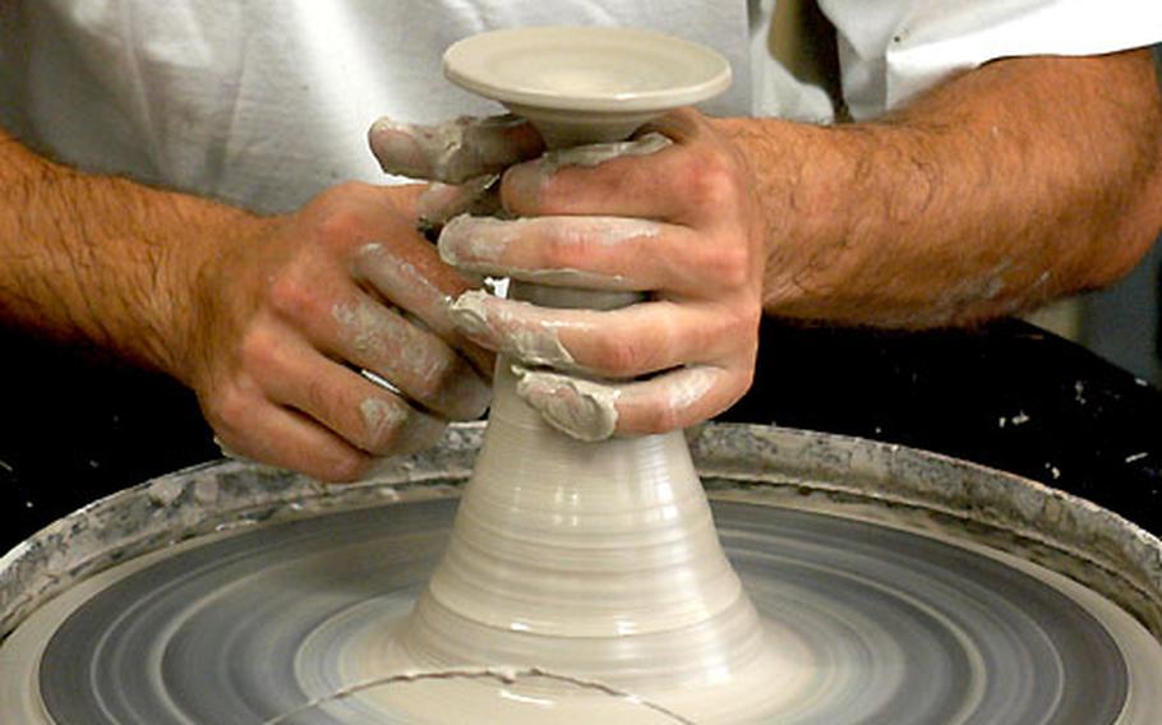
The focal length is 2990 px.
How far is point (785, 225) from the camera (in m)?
1.171
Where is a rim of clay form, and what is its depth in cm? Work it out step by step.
Pixel: (588, 69)
Edges: (445, 61), (728, 74)
Apparent size = sqrt((728 - 445)**2 + (74 - 61)**2) = 283 px
Actual size ~ 8.5 cm
Distance from the camera = focal length * actual size / apparent size = 2990 * 8.5 / 283 = 89.8 cm
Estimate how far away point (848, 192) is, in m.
1.215
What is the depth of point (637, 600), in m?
0.922
